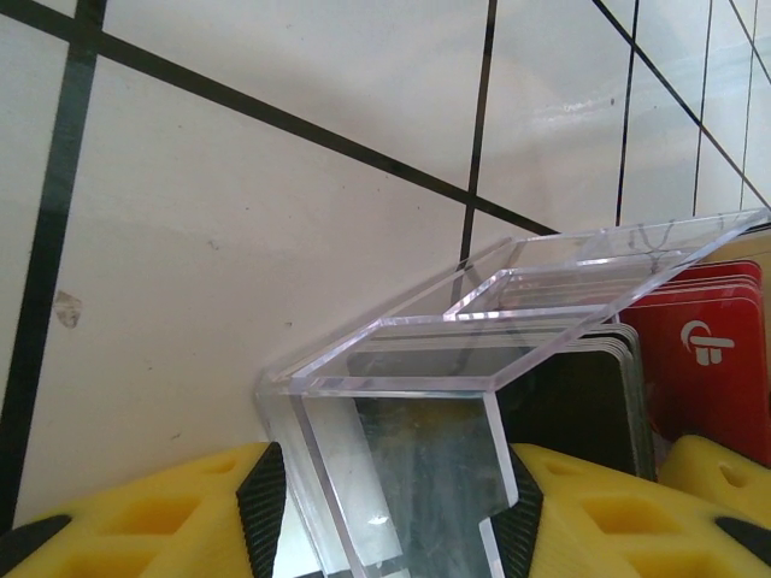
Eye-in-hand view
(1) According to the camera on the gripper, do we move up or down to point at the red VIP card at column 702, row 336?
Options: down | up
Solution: up
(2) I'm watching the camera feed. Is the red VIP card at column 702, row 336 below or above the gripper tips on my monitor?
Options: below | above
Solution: above
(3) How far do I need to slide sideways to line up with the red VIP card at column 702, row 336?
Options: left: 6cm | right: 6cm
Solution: right: 6cm
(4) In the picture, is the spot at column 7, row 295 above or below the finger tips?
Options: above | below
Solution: above
